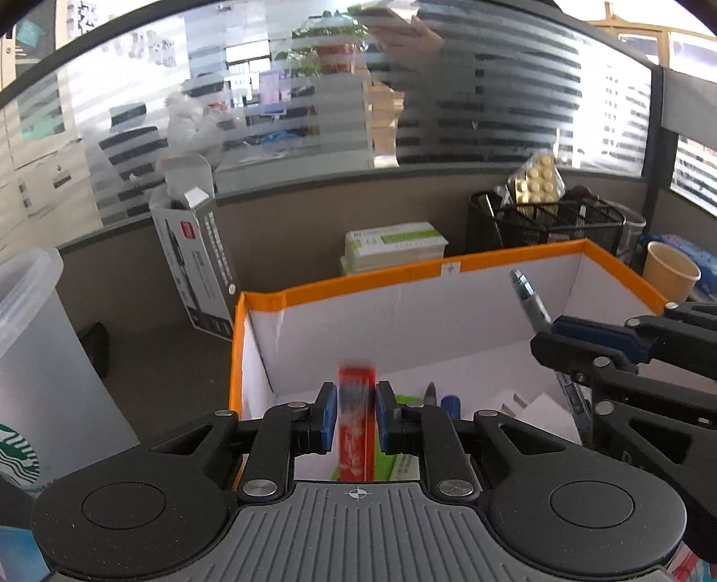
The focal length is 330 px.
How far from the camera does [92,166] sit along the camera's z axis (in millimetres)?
234

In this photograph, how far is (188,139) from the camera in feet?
0.833

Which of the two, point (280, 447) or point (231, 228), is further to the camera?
point (231, 228)

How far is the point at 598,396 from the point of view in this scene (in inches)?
3.91

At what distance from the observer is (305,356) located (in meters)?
0.235

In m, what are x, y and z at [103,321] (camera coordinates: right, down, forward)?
(-0.314, 0.014, 0.323)

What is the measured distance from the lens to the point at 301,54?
233 mm

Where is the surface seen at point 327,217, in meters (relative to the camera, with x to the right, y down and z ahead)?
(-0.033, -0.093, 0.328)

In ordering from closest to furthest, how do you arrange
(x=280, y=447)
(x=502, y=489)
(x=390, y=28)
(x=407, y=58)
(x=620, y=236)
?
(x=502, y=489)
(x=280, y=447)
(x=390, y=28)
(x=407, y=58)
(x=620, y=236)

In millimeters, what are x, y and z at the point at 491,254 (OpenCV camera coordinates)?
(93, -39, 222)

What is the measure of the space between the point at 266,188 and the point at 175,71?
15.2 centimetres

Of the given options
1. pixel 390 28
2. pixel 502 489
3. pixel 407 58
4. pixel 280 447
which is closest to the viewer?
pixel 502 489

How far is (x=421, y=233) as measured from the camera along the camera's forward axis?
0.334 meters

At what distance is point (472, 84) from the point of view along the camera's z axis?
27.7 centimetres

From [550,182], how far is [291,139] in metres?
0.302

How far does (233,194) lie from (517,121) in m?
0.321

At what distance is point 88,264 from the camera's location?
281 mm

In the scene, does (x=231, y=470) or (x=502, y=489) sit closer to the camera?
(x=502, y=489)

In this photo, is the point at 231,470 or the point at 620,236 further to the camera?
the point at 620,236

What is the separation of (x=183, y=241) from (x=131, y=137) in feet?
0.423

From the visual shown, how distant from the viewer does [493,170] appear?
33.2 centimetres

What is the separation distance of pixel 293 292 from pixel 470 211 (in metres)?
0.206

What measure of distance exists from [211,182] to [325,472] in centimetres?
23.4
